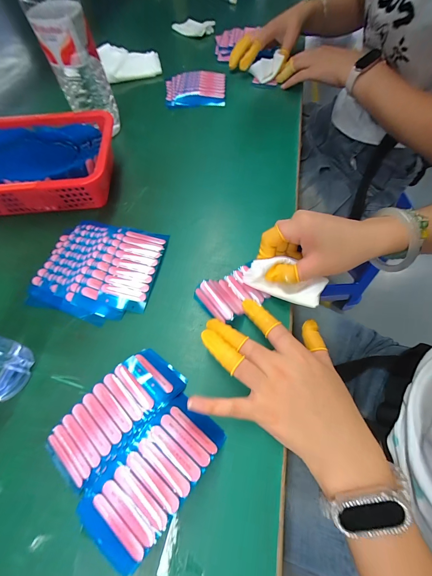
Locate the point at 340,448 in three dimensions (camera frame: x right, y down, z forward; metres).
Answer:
(0.096, 0.123, 0.197)

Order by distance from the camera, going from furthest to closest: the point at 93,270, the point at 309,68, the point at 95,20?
the point at 95,20 > the point at 309,68 > the point at 93,270

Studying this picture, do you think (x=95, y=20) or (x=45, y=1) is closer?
(x=45, y=1)

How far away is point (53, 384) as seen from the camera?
0.263m

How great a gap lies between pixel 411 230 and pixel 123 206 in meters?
0.360

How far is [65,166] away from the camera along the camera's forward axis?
0.337 metres

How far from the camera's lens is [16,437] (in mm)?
241

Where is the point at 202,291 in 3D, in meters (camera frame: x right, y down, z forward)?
(-0.015, 0.003, 0.280)

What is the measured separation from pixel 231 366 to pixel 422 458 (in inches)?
9.28

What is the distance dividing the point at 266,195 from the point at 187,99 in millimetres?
266

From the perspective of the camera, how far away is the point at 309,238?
25.8 centimetres

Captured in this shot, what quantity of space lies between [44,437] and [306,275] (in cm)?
30.0

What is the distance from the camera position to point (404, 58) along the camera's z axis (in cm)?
41.1

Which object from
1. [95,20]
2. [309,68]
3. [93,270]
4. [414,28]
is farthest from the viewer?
[95,20]

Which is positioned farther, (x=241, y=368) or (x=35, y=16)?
(x=35, y=16)

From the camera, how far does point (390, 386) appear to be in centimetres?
37.1

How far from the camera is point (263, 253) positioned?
0.919ft

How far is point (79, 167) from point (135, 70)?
36.6 centimetres

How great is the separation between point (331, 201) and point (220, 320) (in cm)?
45.4

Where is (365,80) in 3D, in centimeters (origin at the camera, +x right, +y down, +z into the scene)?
(25.6, -35.5, 43.8)

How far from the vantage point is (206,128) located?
0.525 m

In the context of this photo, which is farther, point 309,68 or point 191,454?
point 309,68

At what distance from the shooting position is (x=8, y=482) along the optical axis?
0.742ft
